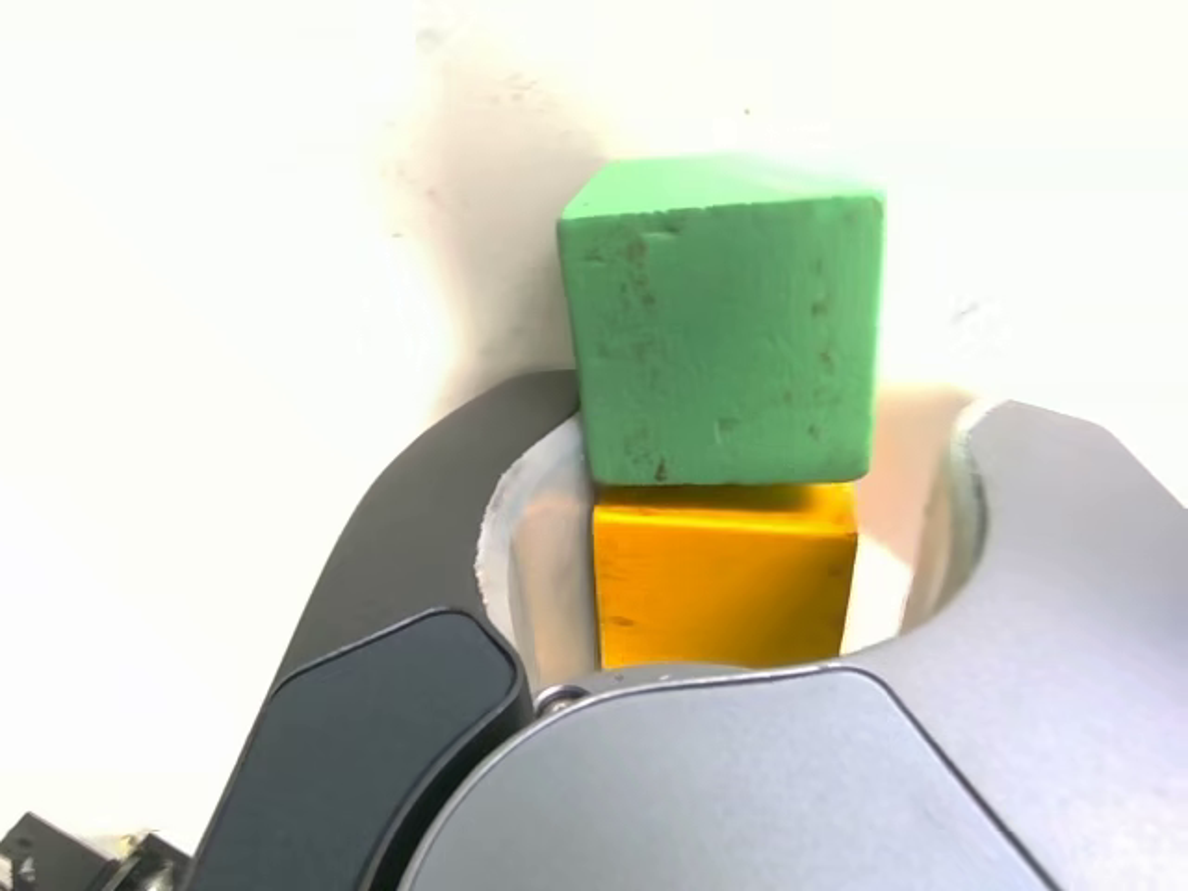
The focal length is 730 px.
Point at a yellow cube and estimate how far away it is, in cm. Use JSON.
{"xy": [726, 574], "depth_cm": 10.4}
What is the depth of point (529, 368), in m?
0.147
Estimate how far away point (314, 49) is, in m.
0.123
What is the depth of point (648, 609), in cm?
11.0
